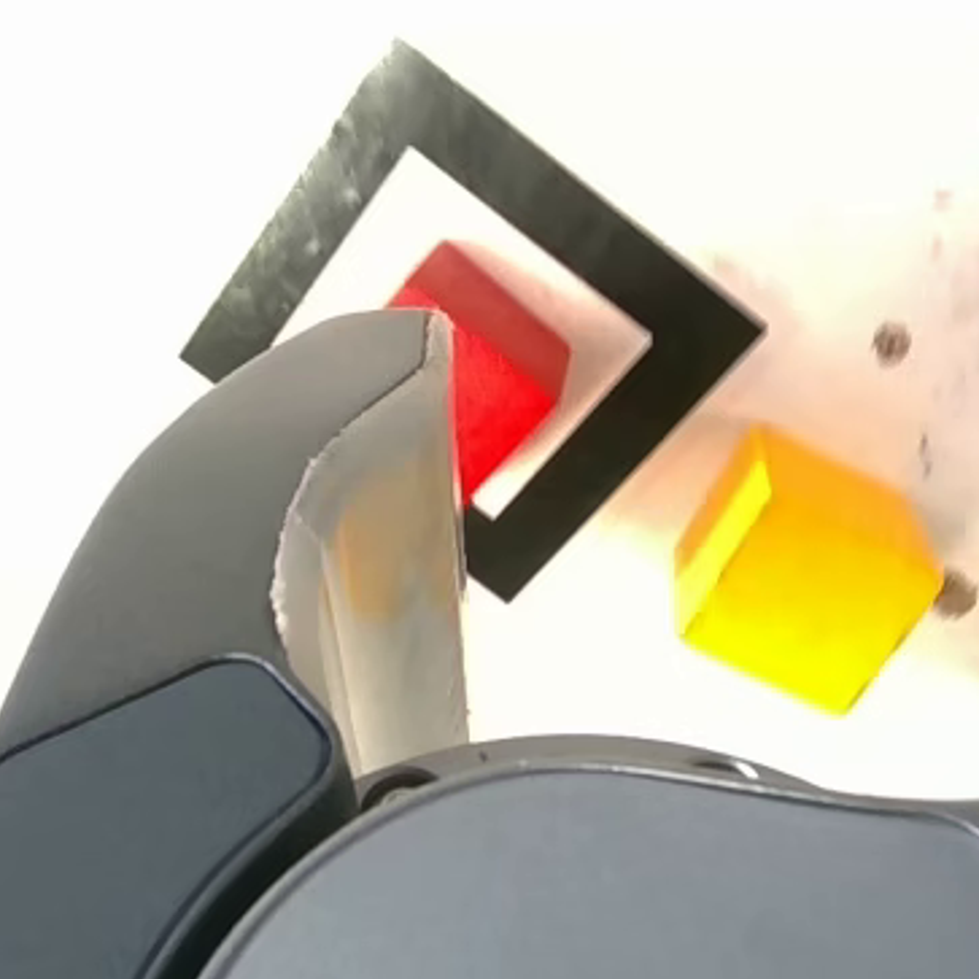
In the real world, how wide is the yellow cube seen at (805, 559)?
A. 2.6 cm B. 5.2 cm
Answer: B.
